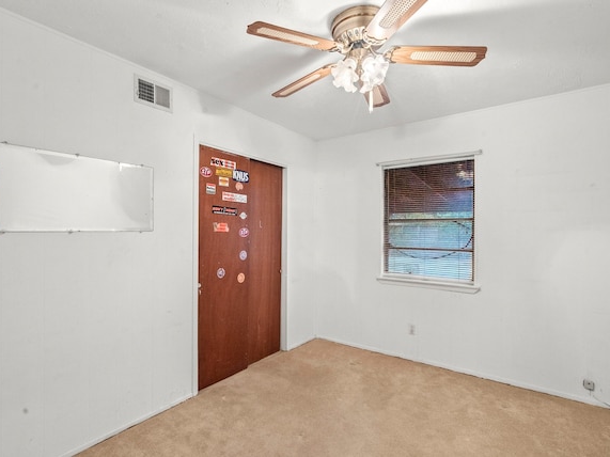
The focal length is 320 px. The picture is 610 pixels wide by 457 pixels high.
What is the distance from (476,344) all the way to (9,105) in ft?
13.6

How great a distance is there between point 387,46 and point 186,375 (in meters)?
2.92

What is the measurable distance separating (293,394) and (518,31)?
10.1ft

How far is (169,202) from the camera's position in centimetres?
257

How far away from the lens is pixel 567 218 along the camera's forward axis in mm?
2894

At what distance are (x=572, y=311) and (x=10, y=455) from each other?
4.14 metres

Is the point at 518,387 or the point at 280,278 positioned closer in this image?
the point at 518,387

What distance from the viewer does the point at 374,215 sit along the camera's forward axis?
3900mm

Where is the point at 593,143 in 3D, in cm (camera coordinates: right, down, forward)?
(243, -72, 280)

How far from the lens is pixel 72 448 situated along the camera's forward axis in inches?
77.5

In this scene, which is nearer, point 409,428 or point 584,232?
point 409,428

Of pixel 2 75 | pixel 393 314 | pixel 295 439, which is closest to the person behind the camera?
pixel 2 75

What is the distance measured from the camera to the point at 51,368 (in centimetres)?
190

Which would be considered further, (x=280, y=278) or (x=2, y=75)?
(x=280, y=278)

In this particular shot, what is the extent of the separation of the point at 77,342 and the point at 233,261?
1.45m

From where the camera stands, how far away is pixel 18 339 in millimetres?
1772

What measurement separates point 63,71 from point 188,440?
99.7 inches

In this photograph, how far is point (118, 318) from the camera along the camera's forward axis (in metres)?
2.22

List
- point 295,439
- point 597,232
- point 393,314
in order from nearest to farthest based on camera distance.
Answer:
point 295,439 < point 597,232 < point 393,314

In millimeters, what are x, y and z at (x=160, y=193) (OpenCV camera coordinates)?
(-1145, -274, 2505)

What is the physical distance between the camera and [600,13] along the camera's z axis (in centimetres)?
183

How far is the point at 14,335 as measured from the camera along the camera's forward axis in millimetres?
1758

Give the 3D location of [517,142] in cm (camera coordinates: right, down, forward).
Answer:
(199, -81, 309)
